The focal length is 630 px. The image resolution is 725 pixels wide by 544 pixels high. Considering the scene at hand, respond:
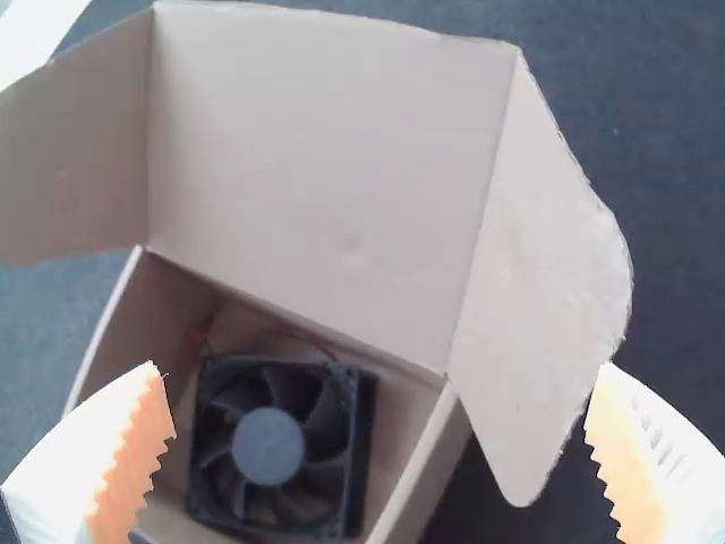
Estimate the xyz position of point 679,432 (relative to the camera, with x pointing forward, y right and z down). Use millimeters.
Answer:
(103, 59, 28)

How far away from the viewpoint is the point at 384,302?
24.8 centimetres

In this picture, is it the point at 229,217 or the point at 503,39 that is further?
the point at 503,39

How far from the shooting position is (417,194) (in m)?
0.222

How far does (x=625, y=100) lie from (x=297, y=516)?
0.321 m

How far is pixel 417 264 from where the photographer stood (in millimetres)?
234

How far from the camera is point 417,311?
0.794ft

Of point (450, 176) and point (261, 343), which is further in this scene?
point (261, 343)

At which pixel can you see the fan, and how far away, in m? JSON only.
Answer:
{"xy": [278, 442], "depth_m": 0.304}

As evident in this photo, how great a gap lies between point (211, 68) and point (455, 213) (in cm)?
11.7

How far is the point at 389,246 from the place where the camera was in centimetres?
23.6

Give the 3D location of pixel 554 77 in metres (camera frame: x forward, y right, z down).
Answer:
(0.380, 0.122, -0.139)

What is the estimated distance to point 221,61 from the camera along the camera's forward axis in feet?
0.763

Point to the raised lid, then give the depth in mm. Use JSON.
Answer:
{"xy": [306, 193], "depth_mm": 243}

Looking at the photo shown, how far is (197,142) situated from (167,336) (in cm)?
12.8

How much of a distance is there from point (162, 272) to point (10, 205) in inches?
4.31

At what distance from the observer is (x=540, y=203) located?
0.165 m

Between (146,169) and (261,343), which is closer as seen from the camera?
(146,169)

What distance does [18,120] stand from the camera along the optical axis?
0.204m
